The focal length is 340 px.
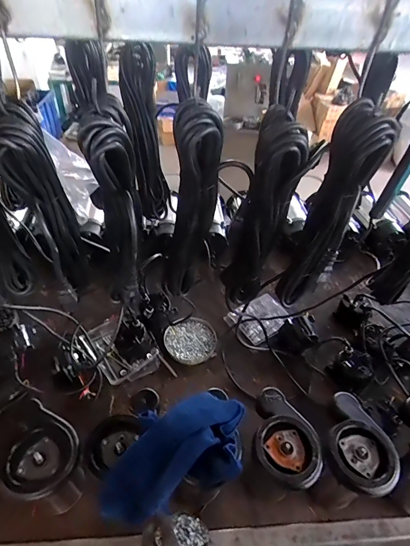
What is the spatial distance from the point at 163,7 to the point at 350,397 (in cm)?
68.4

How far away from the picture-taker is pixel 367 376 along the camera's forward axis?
0.848 metres

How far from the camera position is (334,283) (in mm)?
1184

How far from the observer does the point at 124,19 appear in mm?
360

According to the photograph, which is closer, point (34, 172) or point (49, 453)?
point (34, 172)

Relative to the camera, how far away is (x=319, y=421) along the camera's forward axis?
840 millimetres

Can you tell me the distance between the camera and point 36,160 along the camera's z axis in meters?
0.389

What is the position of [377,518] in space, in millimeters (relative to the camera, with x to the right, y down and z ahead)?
(340, 485, 677)

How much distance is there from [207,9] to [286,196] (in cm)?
21.9

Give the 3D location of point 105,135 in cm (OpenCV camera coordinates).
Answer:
(-10.7, -14.8, 36.9)

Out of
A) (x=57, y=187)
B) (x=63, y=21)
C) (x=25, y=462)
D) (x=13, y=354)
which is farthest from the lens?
(x=13, y=354)

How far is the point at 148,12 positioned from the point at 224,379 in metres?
0.764

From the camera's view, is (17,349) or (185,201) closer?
(185,201)

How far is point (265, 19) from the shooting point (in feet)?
1.200

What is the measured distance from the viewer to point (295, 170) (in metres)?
0.404

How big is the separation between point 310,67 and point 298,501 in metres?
0.860

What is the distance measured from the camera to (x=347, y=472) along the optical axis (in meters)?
0.572

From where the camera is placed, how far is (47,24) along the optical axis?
358mm

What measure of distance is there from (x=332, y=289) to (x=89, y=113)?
0.964 m

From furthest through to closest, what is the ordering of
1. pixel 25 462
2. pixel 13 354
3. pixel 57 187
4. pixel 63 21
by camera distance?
pixel 13 354 → pixel 25 462 → pixel 57 187 → pixel 63 21

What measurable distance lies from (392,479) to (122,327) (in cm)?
63.8

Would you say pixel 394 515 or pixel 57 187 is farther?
pixel 394 515

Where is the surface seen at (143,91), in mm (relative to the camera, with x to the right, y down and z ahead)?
(-123, -367, 692)
